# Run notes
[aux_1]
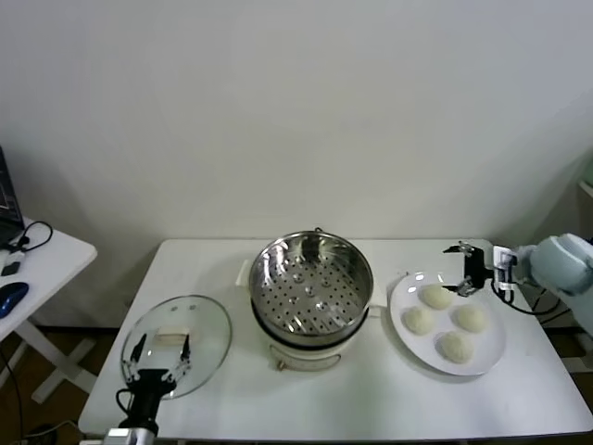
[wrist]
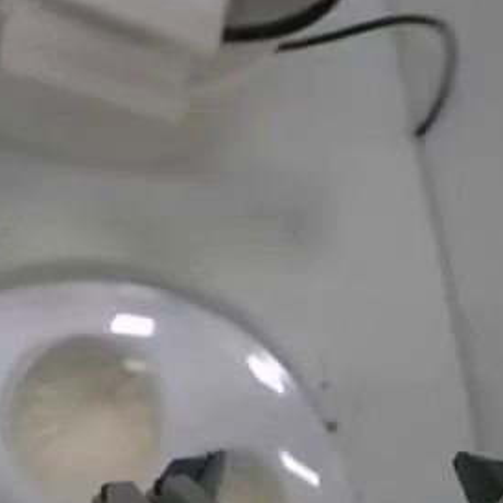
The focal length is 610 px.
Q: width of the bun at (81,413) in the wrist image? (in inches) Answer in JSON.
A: {"result_in": 3.2}
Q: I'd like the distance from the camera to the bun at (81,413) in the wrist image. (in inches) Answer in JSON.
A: {"result_in": 13.5}
